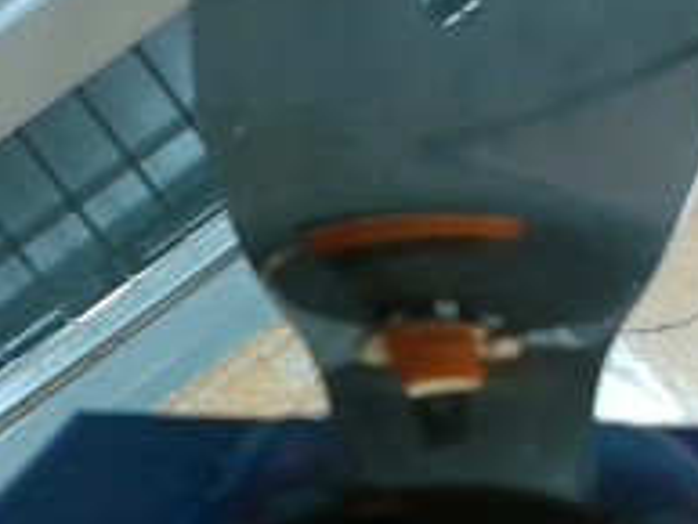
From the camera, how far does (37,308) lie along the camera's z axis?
1.032ft

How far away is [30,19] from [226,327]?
181 mm

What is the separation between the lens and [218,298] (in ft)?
1.11

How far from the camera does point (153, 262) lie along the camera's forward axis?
321mm

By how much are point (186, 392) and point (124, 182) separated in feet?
0.23

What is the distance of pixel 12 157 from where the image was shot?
315 mm

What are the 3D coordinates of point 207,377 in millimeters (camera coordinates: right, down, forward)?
(-44, 36, 342)

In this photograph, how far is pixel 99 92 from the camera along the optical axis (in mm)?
319

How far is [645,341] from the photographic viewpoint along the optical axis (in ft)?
1.37

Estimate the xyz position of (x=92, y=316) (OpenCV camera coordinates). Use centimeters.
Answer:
(-7.4, 1.6, 31.9)

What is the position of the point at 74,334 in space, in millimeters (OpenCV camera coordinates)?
(-80, 21, 319)

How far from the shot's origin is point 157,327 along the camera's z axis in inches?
13.11

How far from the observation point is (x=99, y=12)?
17.4 cm

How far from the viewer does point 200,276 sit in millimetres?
331
